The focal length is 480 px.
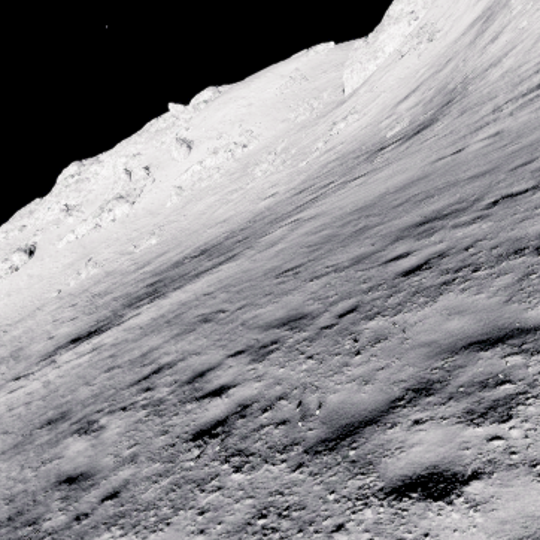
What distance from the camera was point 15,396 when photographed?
1745cm

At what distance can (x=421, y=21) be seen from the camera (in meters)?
44.7

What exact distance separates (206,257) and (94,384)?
1555cm

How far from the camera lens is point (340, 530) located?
10.9ft

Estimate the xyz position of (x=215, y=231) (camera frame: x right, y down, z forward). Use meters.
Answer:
(-4.18, -2.77, 36.43)

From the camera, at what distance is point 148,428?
22.9ft

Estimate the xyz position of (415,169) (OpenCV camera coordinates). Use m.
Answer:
(5.28, -3.61, 17.82)

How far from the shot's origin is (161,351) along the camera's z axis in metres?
11.1

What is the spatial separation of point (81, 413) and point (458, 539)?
8.55 metres

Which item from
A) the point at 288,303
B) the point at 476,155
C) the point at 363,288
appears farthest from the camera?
the point at 476,155

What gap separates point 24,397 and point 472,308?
50.7ft

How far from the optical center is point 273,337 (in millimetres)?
7949

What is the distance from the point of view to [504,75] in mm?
23709

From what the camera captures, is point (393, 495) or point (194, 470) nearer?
point (393, 495)

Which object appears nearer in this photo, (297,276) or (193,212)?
(297,276)

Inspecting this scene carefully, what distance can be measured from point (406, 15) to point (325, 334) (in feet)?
165

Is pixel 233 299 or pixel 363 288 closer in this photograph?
pixel 363 288

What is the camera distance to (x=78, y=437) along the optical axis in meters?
8.17

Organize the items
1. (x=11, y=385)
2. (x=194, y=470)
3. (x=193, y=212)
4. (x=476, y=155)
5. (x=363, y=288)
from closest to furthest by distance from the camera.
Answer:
1. (x=194, y=470)
2. (x=363, y=288)
3. (x=476, y=155)
4. (x=11, y=385)
5. (x=193, y=212)

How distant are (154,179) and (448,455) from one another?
201 feet

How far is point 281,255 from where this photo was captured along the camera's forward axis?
15.0 m

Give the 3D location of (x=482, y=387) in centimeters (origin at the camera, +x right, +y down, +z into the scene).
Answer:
(184, 103, 411)

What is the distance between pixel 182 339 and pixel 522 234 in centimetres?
734
